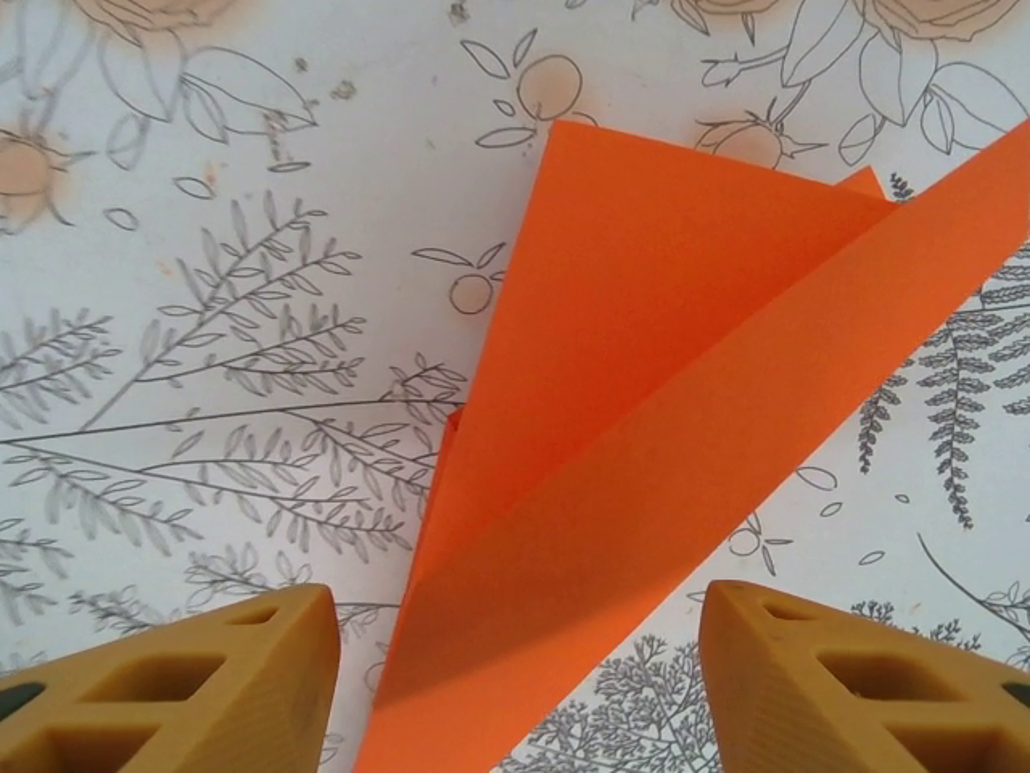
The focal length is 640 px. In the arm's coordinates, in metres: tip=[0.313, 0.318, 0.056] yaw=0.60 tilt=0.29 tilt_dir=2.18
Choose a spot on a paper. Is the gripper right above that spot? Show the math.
Paper: pixel (720, 298)
Where the gripper would land: (520, 511)
Error right in the image ≈ 0.037 m
Error up in the image ≈ 0.046 m
Image right, in the arm's axes = (cos(yaw), sin(yaw)) = (cos(0.60), sin(0.60)) = (0.825, 0.565)
Image up, in the arm's axes = (-sin(yaw), cos(yaw)) = (-0.565, 0.825)
Move = error right * image right + error up * image up = 0.037 * (0.825, 0.565) + 0.046 * (-0.565, 0.825) = (0.005, 0.059) m
New position = tip + move = (0.313, 0.318) + (0.005, 0.059) = (0.318, 0.377) m
Distance to move = sqrt(0.005^2 + 0.059^2) = 0.059 m
Lined up (within 0.02 m)? 0.059 >= 0.02, so no
